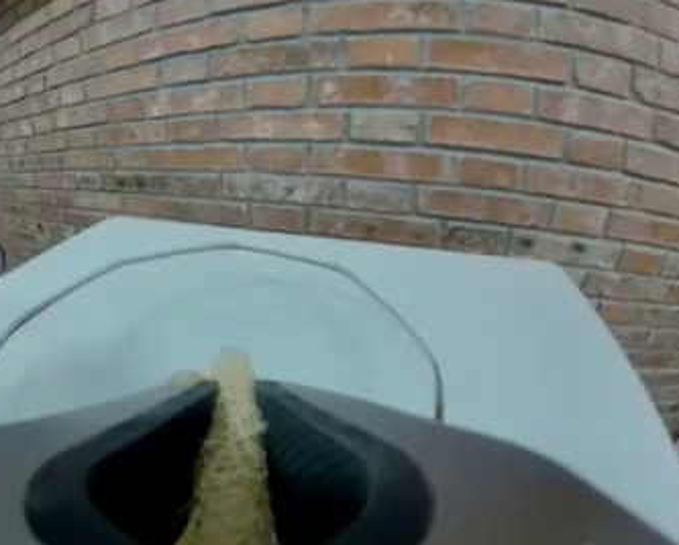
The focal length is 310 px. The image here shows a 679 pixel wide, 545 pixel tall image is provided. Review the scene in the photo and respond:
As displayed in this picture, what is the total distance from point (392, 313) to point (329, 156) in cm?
30.1

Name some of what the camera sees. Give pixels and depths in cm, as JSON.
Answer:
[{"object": "yellowish sponge", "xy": [227, 486], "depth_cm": 8.6}]

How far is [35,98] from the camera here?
0.485 metres

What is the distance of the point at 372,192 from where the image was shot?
536mm

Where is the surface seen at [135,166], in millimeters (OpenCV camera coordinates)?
(-451, -237, 562)

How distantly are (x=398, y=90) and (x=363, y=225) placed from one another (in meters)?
0.235

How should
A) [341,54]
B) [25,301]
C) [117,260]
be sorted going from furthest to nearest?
[341,54] > [117,260] > [25,301]

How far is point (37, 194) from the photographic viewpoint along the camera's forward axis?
2.132ft

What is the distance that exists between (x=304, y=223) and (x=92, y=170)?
570 millimetres

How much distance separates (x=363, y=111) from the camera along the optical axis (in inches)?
18.46

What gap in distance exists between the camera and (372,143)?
1.620ft

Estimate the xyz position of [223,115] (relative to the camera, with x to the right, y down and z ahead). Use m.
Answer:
(-0.202, -0.289, 0.491)

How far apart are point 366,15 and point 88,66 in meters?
0.614

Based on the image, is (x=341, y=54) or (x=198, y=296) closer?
(x=198, y=296)

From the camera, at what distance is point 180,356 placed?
10.09 inches

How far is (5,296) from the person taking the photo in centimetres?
25.7

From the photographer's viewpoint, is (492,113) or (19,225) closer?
(492,113)

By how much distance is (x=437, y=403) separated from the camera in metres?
0.253
